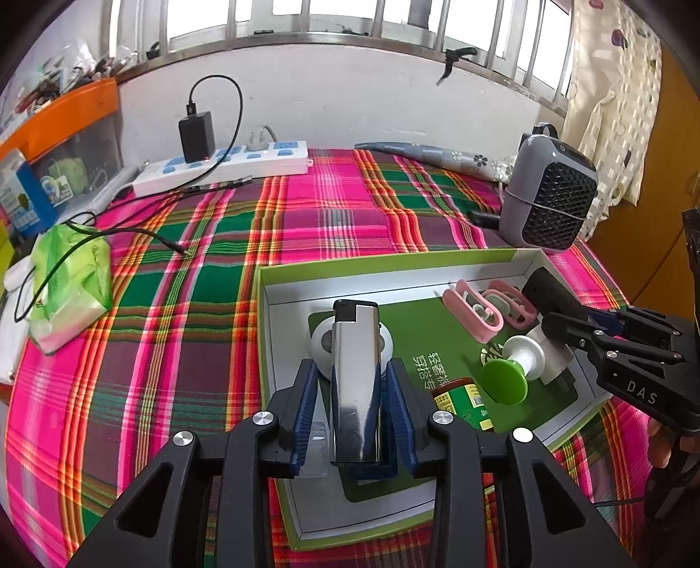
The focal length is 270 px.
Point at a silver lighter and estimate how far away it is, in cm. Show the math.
Pixel: (355, 381)
Edges: (331, 382), (380, 382)
Apparent size = 380 - 331 = 49 px
Physical size ≈ 2.1 cm
Depth = focal length * physical size / apparent size = 270 * 2.1 / 49 = 11.6 cm
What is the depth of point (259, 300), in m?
0.137
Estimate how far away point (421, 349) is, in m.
0.164
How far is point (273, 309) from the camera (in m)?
0.174
